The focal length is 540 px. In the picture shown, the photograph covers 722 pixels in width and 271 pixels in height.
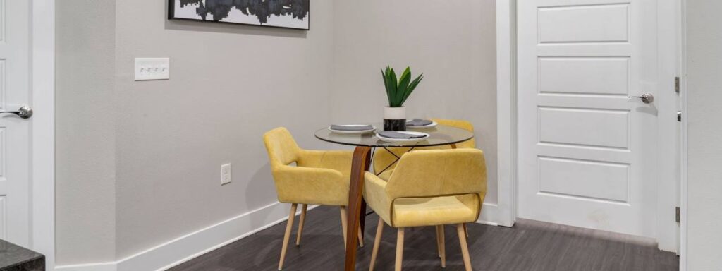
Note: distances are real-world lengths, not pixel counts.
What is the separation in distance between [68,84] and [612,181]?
3.11 m

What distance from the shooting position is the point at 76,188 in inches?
102

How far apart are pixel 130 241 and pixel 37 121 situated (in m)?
0.71

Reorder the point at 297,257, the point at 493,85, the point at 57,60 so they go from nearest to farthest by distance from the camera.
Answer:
1. the point at 57,60
2. the point at 297,257
3. the point at 493,85

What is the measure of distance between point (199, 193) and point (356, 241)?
1.04m

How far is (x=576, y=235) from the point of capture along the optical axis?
3.37 meters

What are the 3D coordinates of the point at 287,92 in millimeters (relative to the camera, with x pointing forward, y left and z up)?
(3725, 509, 300)

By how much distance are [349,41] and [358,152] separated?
1741 millimetres

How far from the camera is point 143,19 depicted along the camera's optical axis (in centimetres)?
268

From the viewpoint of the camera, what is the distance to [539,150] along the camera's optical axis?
3.60 metres

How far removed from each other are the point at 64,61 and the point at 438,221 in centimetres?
189

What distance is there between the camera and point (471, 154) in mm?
2281

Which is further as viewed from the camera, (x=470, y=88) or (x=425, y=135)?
(x=470, y=88)

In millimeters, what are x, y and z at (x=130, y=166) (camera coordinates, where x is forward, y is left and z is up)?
(2672, 1144, -152)

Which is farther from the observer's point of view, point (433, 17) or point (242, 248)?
point (433, 17)

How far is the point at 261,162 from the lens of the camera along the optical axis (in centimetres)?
355

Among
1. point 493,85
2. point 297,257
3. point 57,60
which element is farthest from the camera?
point 493,85

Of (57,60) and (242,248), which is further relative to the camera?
(242,248)

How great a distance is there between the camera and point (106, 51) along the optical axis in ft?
8.29

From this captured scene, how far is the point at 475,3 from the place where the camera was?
3.59m

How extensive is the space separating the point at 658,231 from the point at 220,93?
8.74 feet

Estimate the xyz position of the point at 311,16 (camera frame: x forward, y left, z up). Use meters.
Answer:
(3.94, 0.36, 0.87)

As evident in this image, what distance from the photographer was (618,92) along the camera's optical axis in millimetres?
3305
